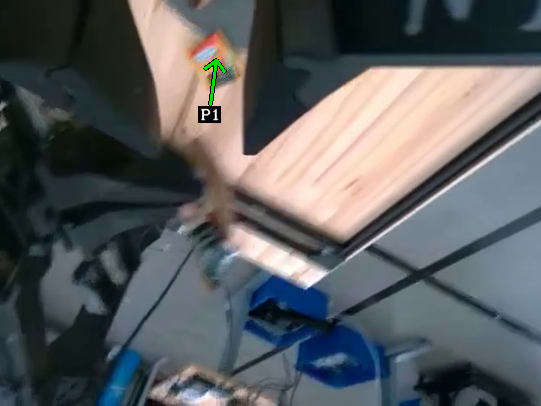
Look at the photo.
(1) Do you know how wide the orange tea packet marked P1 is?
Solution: That'd be about 6.4 centimeters.
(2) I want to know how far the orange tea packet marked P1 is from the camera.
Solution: 51.5 centimeters, roughly.
